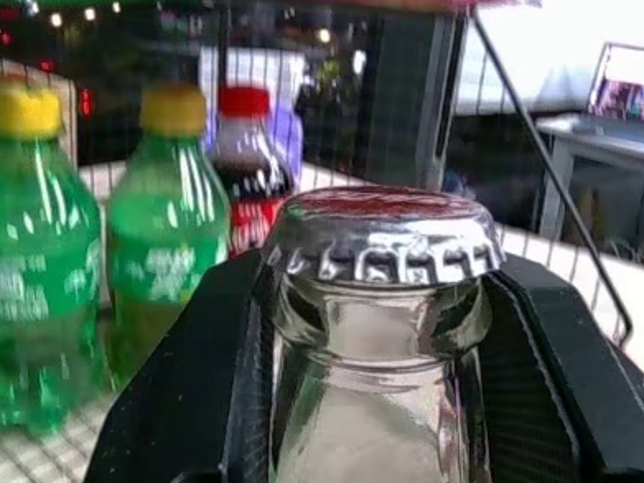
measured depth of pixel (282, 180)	0.367 meters
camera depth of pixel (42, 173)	0.269 meters
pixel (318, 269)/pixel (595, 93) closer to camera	pixel (318, 269)
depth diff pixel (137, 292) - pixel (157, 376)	0.243 meters
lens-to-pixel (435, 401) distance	0.078 meters
